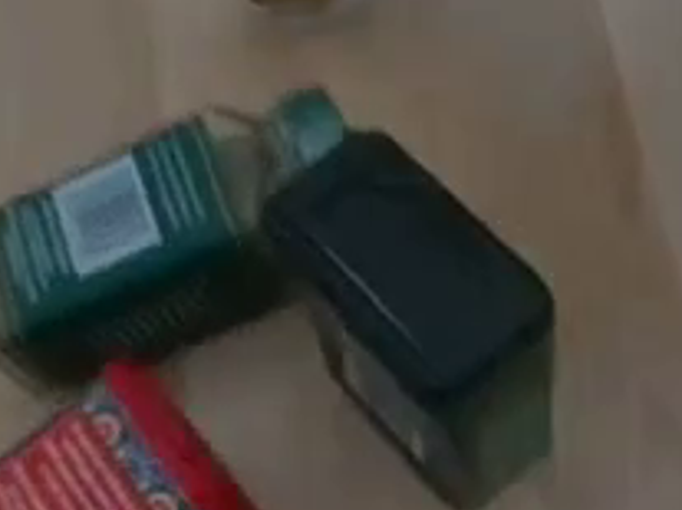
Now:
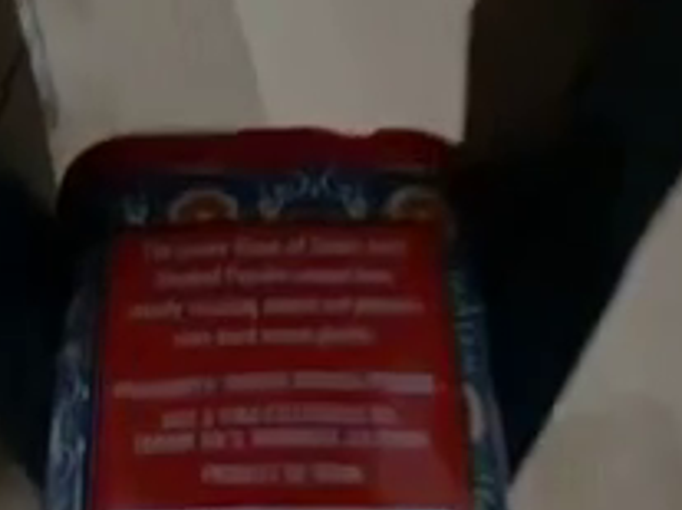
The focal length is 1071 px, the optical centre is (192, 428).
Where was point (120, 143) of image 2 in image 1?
moved
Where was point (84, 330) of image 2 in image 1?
moved
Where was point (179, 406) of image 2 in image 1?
moved
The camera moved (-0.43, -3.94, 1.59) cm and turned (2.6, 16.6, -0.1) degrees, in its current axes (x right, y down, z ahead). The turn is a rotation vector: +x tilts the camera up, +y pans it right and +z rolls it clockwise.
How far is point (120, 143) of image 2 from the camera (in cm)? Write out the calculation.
Match in image 1: it moved, so can't triangulate
Depth by eye ≈ 11.3 cm
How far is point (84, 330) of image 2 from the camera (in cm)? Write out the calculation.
Match in image 1: it moved, so can't triangulate
Depth by eye ≈ 10.3 cm
